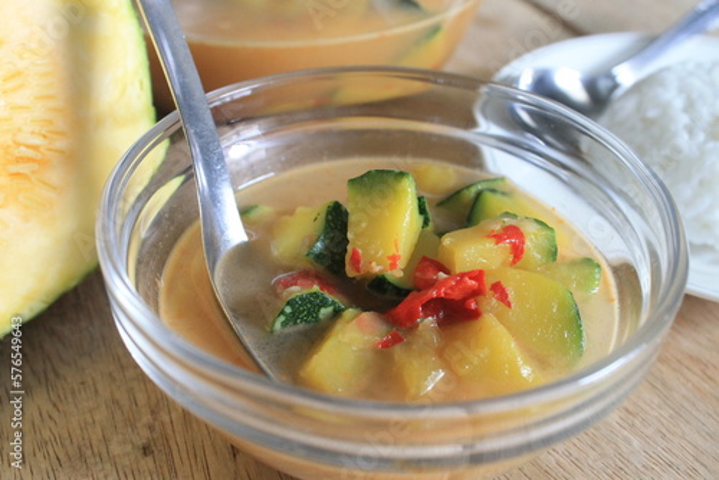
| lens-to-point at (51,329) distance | 37.9 centimetres |
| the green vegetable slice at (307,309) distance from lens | 32.4 centimetres |
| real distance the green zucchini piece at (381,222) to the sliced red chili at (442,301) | 2.9 centimetres |
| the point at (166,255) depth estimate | 36.2 centimetres |
